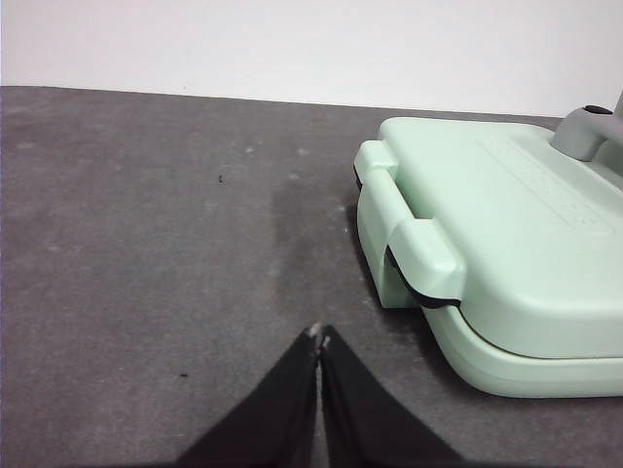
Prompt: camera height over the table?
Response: 207 millimeters

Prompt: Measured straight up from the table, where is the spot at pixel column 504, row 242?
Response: 87 millimeters

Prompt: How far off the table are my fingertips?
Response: 115 millimeters

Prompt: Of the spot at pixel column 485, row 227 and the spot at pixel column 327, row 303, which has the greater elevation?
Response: the spot at pixel column 485, row 227

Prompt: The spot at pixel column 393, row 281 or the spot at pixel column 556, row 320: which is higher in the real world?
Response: the spot at pixel column 556, row 320

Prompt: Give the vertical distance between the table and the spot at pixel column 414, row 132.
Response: 87 millimeters

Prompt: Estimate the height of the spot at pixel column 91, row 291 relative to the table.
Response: 0 millimeters

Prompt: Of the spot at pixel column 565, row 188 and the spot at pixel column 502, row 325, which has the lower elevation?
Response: the spot at pixel column 502, row 325

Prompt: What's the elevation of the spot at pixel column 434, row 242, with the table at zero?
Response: 78 millimeters

